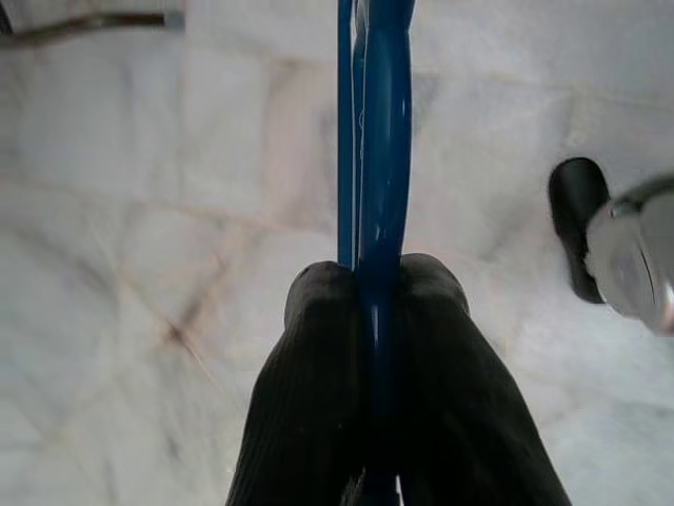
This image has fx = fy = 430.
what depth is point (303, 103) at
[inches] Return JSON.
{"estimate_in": 24.8}
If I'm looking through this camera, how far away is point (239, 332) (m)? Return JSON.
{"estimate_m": 0.703}
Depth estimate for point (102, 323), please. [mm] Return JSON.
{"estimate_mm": 803}
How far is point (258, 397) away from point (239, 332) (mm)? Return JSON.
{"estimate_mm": 668}
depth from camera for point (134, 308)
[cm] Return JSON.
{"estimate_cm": 78.1}
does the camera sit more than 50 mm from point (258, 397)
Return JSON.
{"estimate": true}
